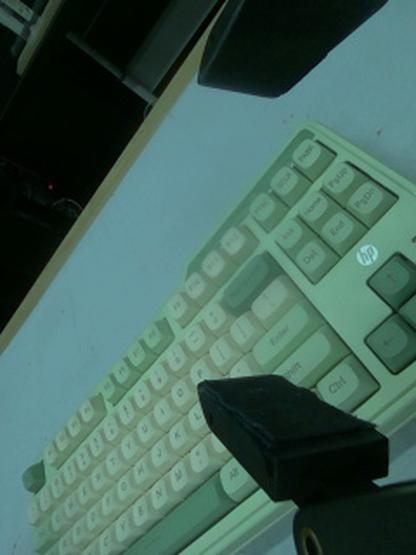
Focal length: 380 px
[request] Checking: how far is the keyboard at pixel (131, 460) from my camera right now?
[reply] 25 centimetres
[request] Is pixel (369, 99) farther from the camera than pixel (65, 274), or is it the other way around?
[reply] pixel (65, 274)
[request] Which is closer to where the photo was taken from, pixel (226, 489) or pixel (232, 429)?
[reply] pixel (232, 429)
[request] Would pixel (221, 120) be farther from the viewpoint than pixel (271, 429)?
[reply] yes
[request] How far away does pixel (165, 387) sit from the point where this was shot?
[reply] 24 centimetres
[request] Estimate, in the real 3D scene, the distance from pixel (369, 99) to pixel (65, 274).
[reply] 41 centimetres
